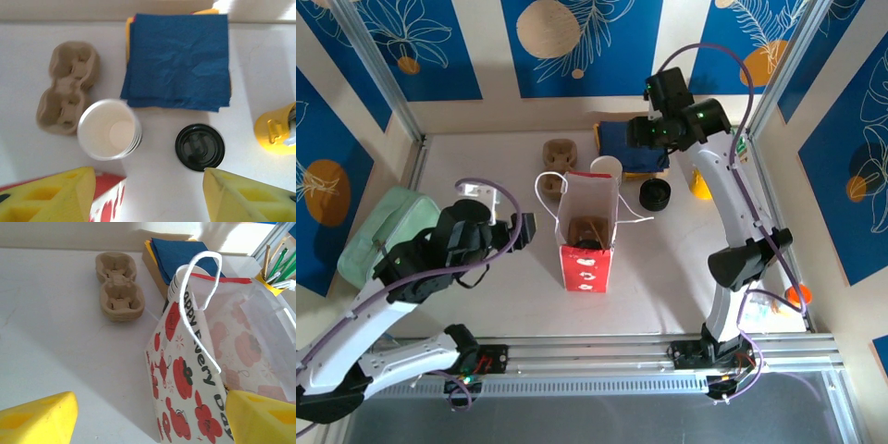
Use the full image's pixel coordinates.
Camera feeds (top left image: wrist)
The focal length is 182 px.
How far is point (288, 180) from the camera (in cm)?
36.2
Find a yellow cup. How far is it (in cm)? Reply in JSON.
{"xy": [277, 127], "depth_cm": 29.7}
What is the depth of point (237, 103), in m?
0.408
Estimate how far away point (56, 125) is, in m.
0.380
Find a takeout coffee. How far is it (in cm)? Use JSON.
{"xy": [200, 147], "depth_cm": 35.0}
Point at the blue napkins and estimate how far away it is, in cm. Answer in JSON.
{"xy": [178, 60], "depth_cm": 37.7}
